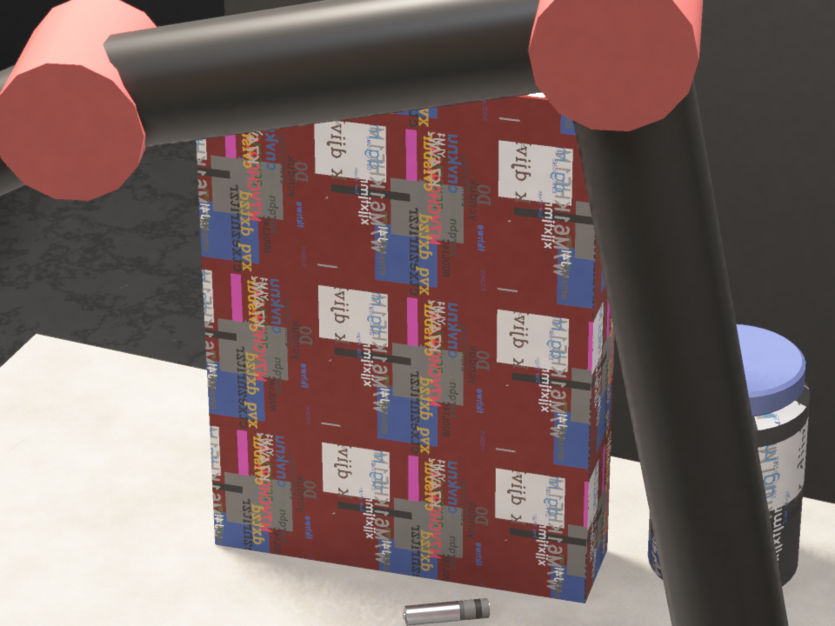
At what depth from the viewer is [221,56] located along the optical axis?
1045mm

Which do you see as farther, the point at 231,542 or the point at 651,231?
the point at 231,542

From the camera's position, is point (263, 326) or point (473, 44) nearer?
point (473, 44)

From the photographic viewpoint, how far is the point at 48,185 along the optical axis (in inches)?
42.60

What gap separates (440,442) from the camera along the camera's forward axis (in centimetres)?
154.2

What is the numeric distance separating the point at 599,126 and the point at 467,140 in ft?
1.54

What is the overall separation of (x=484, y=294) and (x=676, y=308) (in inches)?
18.48

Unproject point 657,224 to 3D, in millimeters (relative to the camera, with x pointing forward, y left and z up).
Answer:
(1010, -82, 30)

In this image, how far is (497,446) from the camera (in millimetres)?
1533

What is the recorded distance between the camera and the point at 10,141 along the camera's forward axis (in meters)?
1.07

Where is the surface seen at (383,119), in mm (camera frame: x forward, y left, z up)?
(1459, 17, 95)

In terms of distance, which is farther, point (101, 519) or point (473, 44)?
point (101, 519)

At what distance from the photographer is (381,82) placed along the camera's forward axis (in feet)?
3.34

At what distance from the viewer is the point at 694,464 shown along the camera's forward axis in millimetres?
1055

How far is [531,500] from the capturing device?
154.3 centimetres

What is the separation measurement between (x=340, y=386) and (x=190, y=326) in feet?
5.98

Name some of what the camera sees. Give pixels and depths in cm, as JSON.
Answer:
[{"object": "box", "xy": [410, 346], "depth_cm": 151.8}]

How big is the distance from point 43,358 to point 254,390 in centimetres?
27.3
